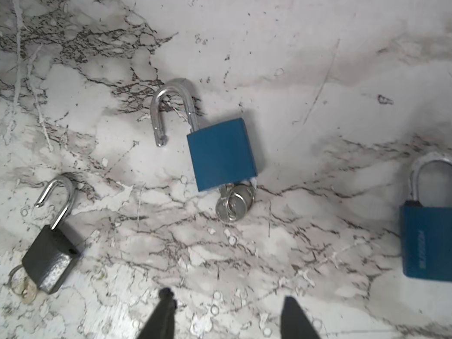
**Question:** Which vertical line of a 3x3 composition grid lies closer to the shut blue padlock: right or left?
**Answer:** Right

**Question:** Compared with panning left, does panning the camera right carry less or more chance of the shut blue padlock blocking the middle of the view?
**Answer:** More

